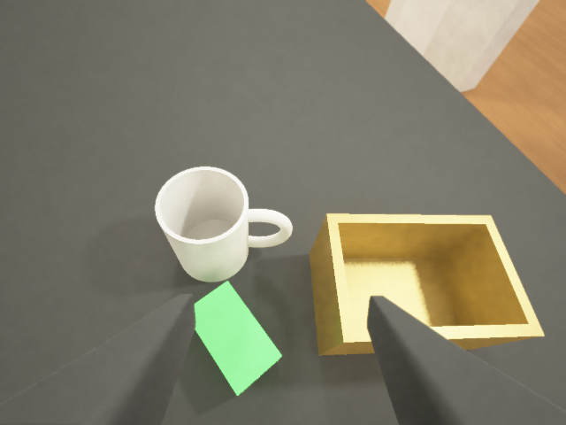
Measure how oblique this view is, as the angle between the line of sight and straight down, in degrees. 31
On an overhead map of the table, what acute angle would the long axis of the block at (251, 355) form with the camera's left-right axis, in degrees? 51
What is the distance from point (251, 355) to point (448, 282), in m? 0.194
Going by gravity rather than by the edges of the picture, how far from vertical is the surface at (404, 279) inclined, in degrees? 90
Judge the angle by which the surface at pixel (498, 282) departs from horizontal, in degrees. 90
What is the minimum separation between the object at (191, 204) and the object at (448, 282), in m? 0.023
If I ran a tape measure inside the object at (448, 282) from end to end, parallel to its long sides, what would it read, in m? 0.120
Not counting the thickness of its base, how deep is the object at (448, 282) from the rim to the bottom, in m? 0.070
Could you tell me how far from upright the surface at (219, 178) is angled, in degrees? 0
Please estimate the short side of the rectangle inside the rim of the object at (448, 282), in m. 0.075
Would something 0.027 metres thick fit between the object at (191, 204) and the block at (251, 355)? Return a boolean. False
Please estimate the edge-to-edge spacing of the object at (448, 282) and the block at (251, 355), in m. 0.034
